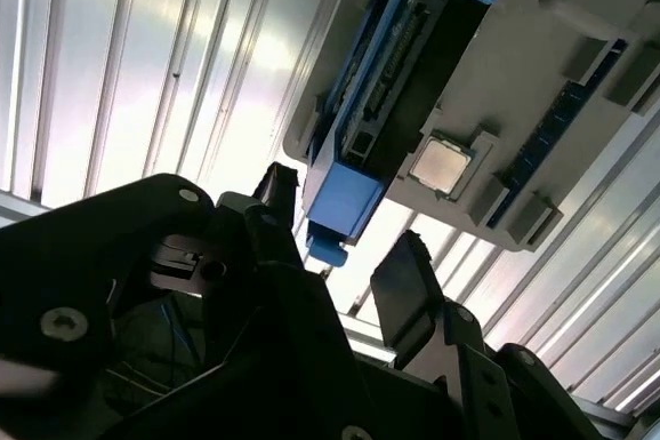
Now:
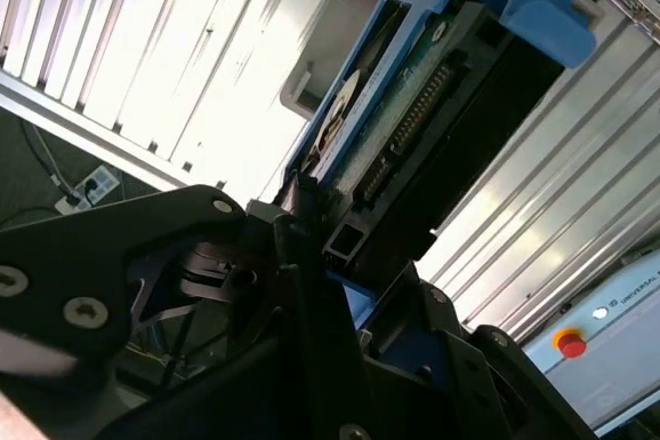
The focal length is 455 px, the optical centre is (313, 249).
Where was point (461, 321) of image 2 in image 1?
[564, 389]
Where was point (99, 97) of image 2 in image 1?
[57, 181]
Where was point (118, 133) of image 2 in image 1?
hidden
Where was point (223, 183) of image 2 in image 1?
hidden
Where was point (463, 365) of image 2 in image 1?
on the gripper
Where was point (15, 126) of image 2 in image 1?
hidden
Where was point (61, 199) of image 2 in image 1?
hidden
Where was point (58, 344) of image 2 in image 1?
on the gripper
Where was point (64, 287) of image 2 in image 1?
on the gripper
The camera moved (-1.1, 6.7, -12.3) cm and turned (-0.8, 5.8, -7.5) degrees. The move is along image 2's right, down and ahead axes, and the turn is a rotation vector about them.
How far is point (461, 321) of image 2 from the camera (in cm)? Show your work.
Same point in image 1: (564, 389)
Lens distortion: small
Corrected for the turn = (564, 389) rotated by (0.8, -5.8, 7.5) degrees = (488, 403)
Shift in y = 403 − 321 = 82 px
Pixels from centre = 403 − 249 = 154 px
Depth = (focal length × move down − pixels from centre × move ahead) ÷ shift = (455 × 6.7 − 154 × (-12.3)) ÷ 82 = (3048.5 − (-1894.2)) ÷ 82 = 4942.7 ÷ 82 = 60.3 cm
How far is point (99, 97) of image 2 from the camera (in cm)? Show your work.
Same point in image 1: (57, 181)
Lens distortion: small
Corrected for the turn = (57, 181) rotated by (0.8, -5.8, 7.5) degrees = (4, 132)
Shift in x = 4 − 99 = -95 px
Pixels from centre = 4 − 313 = -309 px
Depth = (focal length × move right − pixels from centre × move ahead) ÷ shift = (455 × (-1.1) − (-309) × (-12.3)) ÷ (-95) = (-500.5 − 3800.7) ÷ (-95) = -4301.2 ÷ (-95) = 45.3 cm
